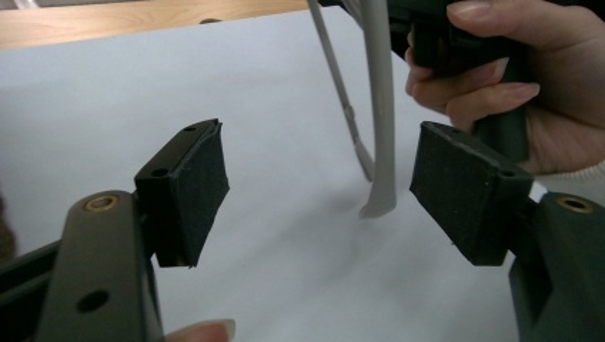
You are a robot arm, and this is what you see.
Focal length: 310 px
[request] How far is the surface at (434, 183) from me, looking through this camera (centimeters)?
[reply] 10.5
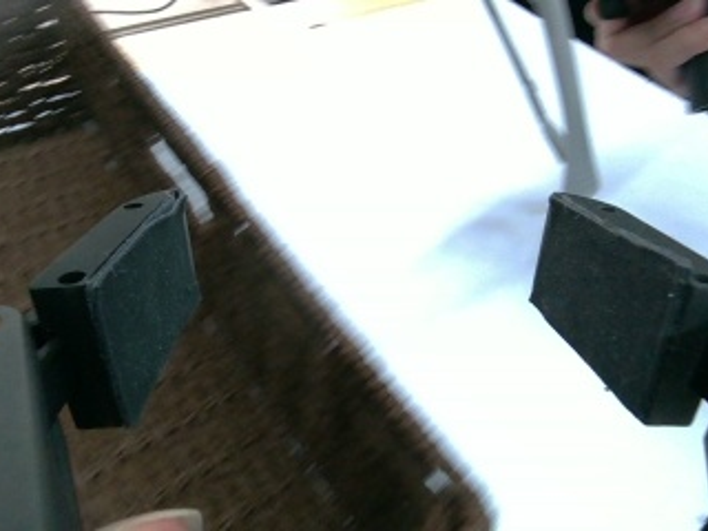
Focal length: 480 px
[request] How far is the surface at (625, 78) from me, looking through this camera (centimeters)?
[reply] 55.6
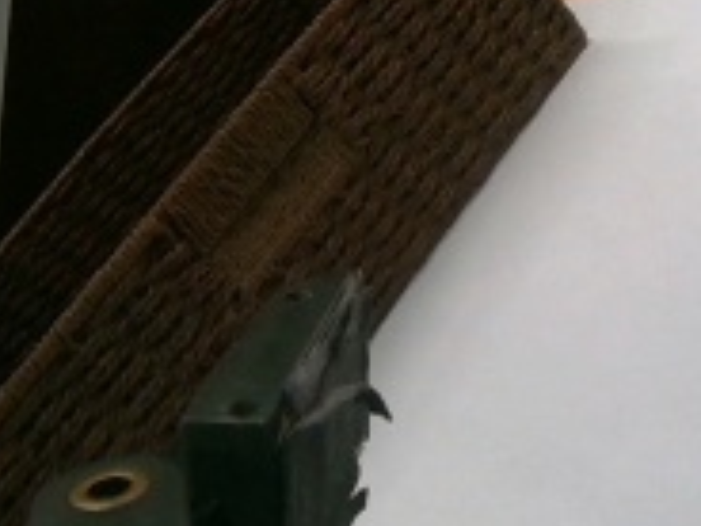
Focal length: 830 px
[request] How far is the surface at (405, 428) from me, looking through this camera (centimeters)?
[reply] 35.1
